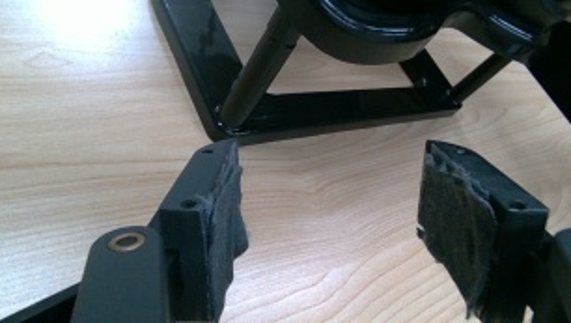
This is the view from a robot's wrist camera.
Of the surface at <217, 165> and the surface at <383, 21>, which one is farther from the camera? The surface at <383, 21>.
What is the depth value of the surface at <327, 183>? 26.1 cm.
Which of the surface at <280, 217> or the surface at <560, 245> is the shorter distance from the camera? The surface at <560, 245>.
